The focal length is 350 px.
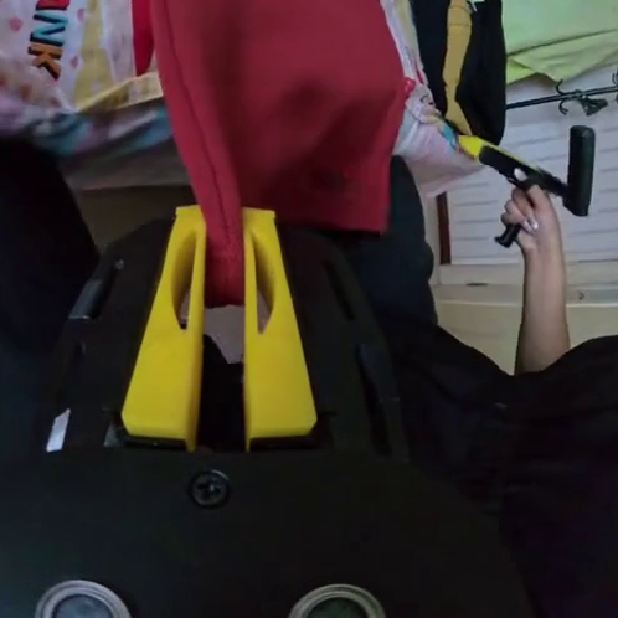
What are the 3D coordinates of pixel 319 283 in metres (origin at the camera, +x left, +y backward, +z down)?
(-0.003, -0.096, -0.007)

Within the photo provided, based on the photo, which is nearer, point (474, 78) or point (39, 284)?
point (39, 284)

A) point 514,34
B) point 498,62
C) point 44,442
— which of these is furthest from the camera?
point 514,34

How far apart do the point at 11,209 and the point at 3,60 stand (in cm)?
9.3

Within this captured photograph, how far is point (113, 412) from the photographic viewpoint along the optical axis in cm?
6.2

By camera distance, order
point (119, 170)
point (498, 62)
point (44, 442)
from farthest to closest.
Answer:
point (498, 62) → point (119, 170) → point (44, 442)

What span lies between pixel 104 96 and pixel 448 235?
9.331 feet

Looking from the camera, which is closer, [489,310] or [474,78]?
[474,78]

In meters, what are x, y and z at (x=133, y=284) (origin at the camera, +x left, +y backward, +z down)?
(0.044, -0.082, -0.005)

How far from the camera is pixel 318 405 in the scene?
0.07 metres

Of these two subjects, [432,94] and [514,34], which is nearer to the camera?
[432,94]

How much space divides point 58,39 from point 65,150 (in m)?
0.10

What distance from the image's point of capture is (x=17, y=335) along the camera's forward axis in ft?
0.48

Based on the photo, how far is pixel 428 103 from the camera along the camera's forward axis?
25.85 inches

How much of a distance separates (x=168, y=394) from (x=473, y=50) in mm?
949

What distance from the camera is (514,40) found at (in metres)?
1.50

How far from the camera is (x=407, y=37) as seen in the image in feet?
2.00

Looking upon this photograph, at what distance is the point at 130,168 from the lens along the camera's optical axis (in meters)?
0.30

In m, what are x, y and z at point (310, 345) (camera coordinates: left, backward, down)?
(-0.001, -0.083, 0.009)

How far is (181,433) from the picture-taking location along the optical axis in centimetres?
6.5

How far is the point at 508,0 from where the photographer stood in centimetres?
139.5

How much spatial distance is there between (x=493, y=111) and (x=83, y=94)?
89.9 cm

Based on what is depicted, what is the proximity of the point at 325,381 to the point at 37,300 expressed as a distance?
0.586 ft
